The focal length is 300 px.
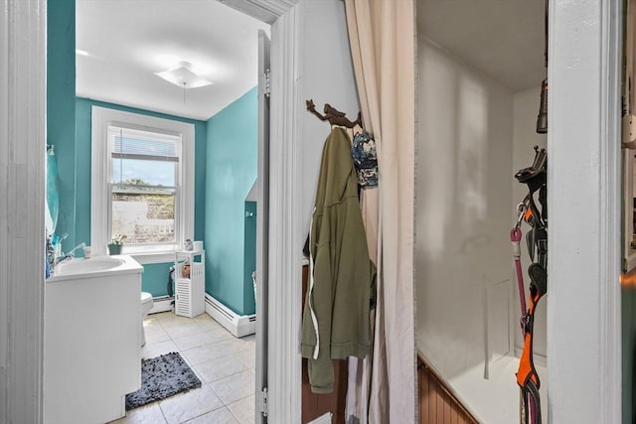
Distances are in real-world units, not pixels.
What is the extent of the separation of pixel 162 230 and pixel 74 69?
7.97 feet

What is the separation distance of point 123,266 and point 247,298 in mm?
1442

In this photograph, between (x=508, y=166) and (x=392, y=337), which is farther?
(x=508, y=166)

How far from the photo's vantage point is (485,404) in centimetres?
155

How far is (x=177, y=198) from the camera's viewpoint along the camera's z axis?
421 cm

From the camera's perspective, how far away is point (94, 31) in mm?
2225

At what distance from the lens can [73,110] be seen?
7.06ft

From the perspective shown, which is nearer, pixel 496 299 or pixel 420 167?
pixel 420 167

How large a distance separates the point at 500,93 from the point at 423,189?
1081 mm

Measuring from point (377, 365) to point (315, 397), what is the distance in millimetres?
316

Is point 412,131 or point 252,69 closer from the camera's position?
point 412,131

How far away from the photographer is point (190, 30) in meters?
2.19

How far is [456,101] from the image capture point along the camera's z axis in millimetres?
1677

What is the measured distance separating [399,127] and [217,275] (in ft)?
10.6

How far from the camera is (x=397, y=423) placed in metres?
1.17

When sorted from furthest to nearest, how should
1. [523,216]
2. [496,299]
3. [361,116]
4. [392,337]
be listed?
[496,299], [361,116], [392,337], [523,216]

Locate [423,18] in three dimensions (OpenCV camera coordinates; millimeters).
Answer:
(510, -934, 1462)

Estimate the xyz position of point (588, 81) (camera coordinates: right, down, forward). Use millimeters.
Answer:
(578, -278, 647)

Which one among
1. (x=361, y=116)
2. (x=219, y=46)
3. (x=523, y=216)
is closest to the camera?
(x=523, y=216)

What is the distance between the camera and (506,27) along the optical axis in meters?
1.62

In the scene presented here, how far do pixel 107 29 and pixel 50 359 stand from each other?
221cm

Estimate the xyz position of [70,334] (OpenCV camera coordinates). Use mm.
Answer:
(-1447, 713, 1770)

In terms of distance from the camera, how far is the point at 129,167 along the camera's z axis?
391cm
